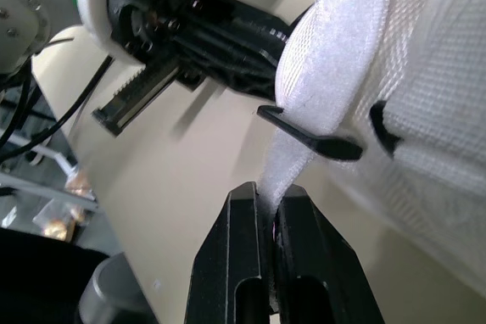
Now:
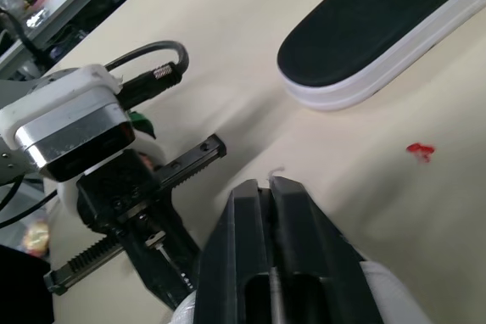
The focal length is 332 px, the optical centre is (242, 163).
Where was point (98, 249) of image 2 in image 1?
[147, 74]
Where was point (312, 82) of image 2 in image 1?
out of view
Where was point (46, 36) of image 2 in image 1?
hidden
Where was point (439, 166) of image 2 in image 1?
out of view
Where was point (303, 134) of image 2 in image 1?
out of view
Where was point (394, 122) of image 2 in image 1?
out of view
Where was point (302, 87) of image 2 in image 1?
out of view
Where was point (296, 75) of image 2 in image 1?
out of view
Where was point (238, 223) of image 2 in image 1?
on the gripper
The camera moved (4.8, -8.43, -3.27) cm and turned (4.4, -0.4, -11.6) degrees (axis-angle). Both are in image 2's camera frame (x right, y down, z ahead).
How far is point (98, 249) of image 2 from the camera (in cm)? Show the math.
In image 1: (147, 74)
Lens distortion: small
With the camera's turn undone = (147, 74) rotated by (-4.4, 0.4, 11.6) degrees = (168, 84)
Parallax in y = 84 - 249 = -165 px
Pixels from centre = 84 - 163 = -79 px
Depth = (focal length * move down - pixels from centre * move ahead) / parallax = (332 * (-8.43) - (-79) * (-3.27)) / (-165) = (-2798.76 - 258.33) / (-165) = -3057.09 / (-165) = 18.5 cm
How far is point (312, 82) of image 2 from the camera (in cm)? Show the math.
In image 1: out of view, so can't triangulate
Estimated depth ~ 20.6 cm
